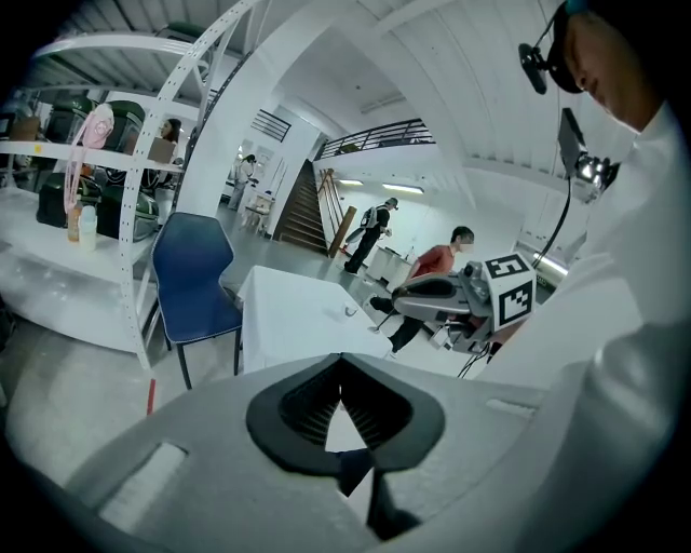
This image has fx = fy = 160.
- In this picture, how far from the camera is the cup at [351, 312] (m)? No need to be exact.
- Somewhere near 0.7 meters.
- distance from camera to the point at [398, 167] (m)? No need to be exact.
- Roughly 3.4 meters.
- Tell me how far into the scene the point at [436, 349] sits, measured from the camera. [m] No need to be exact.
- The point at [436, 349] sits about 2.4 meters away.
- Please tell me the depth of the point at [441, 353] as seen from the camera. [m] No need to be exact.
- About 2.4 meters.
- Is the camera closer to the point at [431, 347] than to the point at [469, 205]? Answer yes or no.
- yes
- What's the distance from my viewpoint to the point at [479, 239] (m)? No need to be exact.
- Depth: 2.6 meters.
